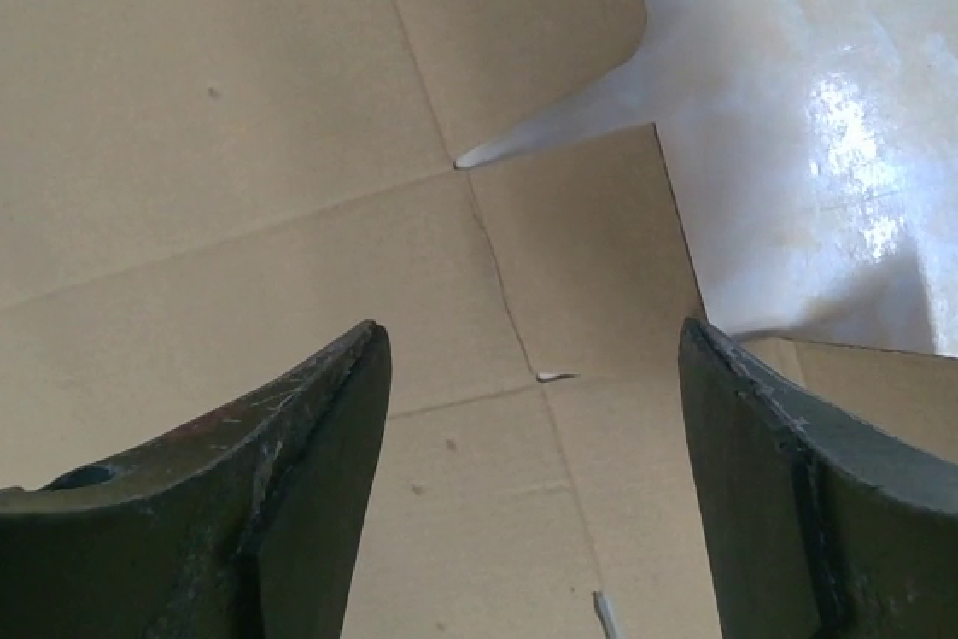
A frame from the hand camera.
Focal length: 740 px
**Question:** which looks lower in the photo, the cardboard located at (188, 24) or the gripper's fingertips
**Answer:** The gripper's fingertips.

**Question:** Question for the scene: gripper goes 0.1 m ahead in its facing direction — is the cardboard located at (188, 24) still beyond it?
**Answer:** No.

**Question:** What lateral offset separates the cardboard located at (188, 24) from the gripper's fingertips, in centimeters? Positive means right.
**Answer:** -9.2

